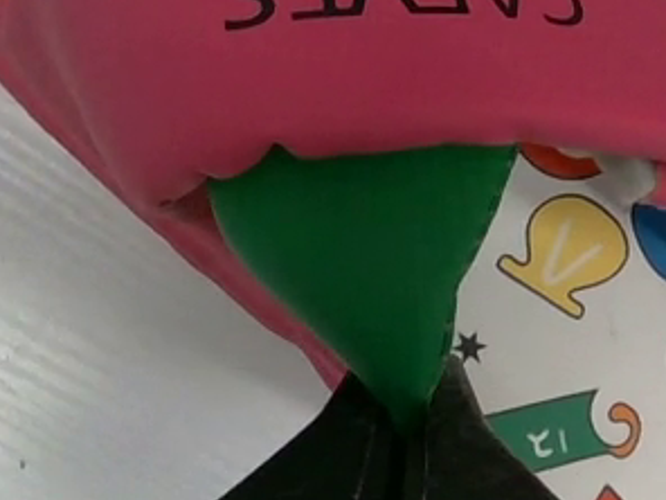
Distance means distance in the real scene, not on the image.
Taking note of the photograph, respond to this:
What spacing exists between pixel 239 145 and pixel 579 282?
86 millimetres

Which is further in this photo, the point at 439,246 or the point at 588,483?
the point at 588,483

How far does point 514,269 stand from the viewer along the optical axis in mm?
163

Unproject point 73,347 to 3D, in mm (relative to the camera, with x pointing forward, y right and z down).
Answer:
(188, -53, 20)

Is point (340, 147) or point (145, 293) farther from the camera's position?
point (145, 293)

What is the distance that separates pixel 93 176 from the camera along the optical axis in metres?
0.183

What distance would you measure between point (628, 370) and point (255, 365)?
0.079 metres

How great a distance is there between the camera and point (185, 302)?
190mm

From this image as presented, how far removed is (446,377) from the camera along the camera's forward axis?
4.87 inches

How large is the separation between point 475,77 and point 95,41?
4.5cm

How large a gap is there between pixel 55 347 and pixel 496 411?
0.091 meters

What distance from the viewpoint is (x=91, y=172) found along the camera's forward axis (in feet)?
0.588

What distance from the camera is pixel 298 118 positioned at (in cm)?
10.2

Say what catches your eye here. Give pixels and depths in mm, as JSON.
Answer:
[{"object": "green toe strap", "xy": [383, 226], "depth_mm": 107}, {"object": "patterned footbed", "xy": [622, 327], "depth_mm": 165}]

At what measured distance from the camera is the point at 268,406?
0.194 metres

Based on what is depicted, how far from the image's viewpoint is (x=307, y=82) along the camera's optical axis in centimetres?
10.3

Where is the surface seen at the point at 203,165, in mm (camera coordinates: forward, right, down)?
(104, -15, -10)

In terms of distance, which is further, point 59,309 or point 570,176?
point 59,309
